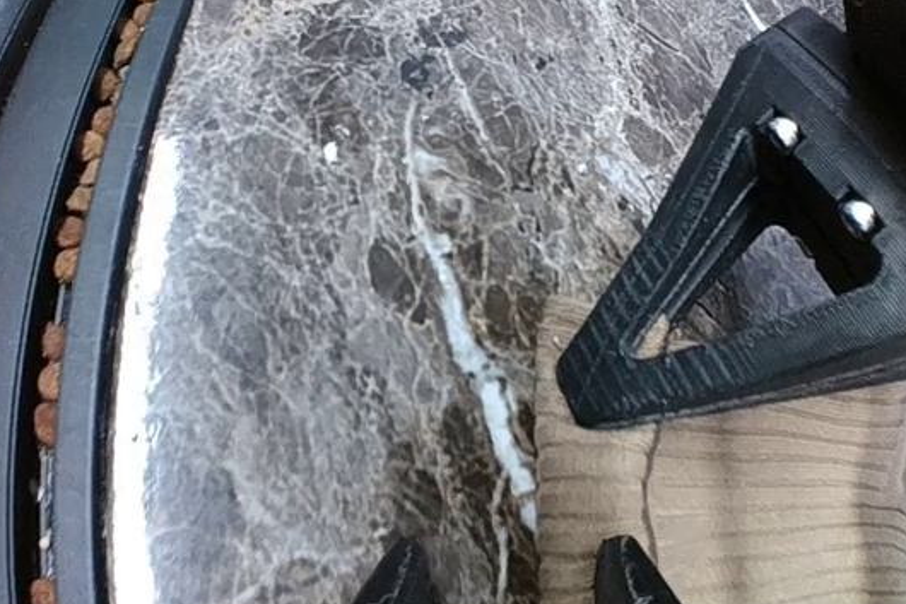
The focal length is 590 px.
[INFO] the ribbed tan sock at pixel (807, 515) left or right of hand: Right.
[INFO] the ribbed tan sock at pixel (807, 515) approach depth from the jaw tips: 0.028 m.
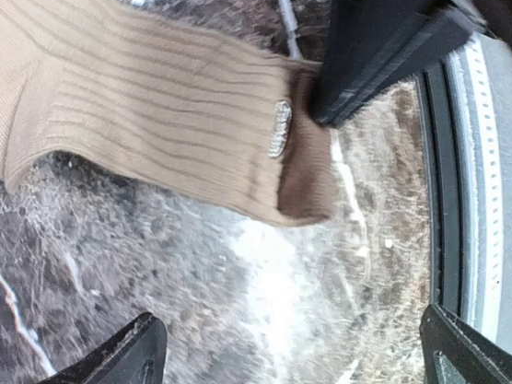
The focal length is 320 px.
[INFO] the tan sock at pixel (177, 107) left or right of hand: Left.
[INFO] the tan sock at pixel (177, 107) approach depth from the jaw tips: 0.059 m.
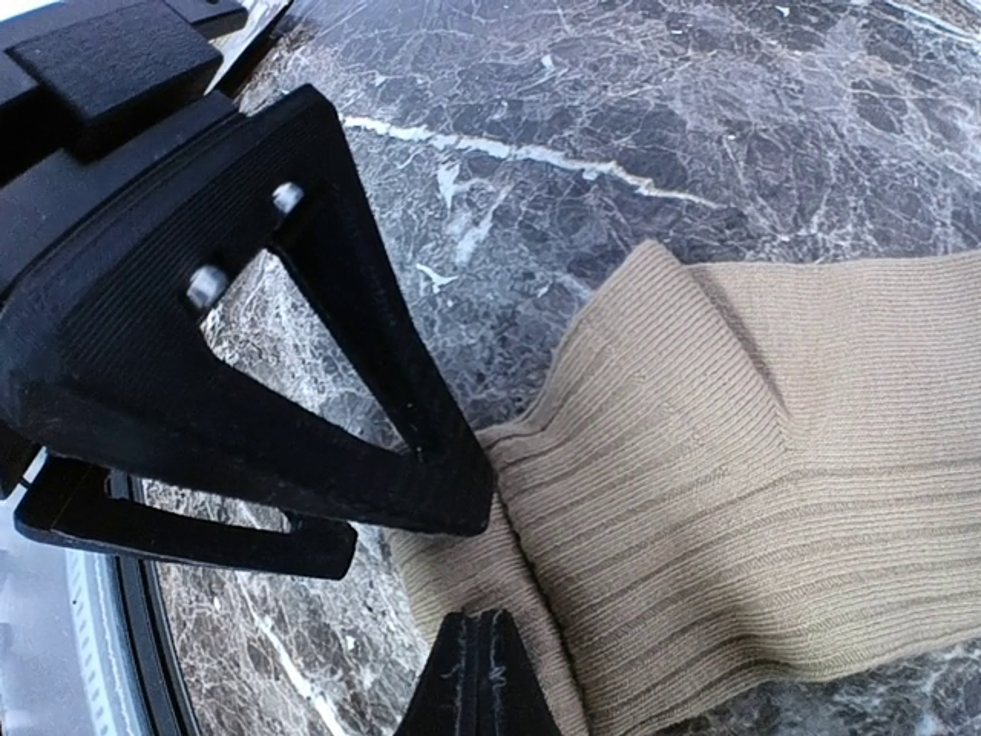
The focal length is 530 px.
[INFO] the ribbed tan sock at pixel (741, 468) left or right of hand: Right.
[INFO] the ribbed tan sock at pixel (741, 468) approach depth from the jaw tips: 0.008 m.
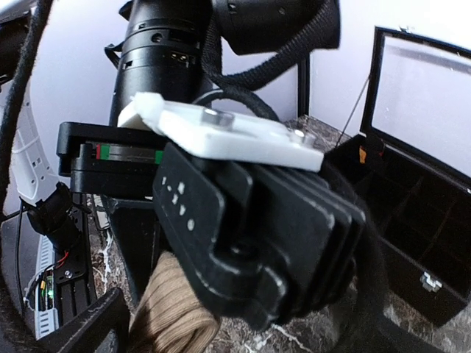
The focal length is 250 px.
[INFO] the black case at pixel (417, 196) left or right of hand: Right.
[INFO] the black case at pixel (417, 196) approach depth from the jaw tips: 0.254 m.
